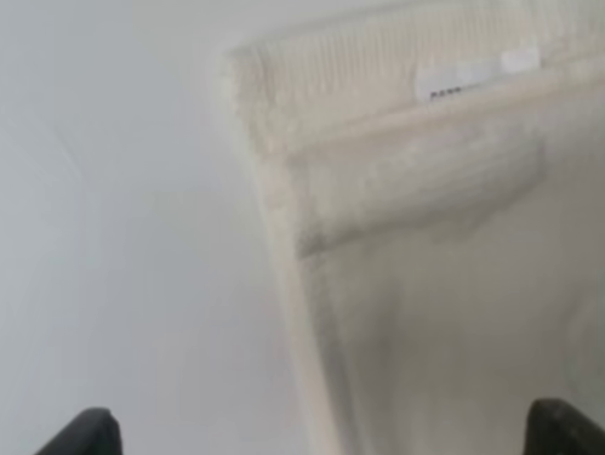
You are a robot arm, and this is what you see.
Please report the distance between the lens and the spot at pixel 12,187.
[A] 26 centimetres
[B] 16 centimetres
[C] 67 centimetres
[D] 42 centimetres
[B] 16 centimetres

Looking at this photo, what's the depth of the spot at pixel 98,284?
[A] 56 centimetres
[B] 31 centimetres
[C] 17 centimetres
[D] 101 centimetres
[C] 17 centimetres

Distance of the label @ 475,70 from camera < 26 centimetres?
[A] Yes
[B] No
[A] Yes

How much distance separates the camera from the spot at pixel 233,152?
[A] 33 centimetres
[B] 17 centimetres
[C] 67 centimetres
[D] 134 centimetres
[B] 17 centimetres

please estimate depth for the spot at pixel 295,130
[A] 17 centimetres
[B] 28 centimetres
[A] 17 centimetres

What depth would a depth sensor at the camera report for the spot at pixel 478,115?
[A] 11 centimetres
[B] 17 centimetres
[B] 17 centimetres

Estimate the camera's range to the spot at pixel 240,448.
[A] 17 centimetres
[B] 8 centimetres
[A] 17 centimetres

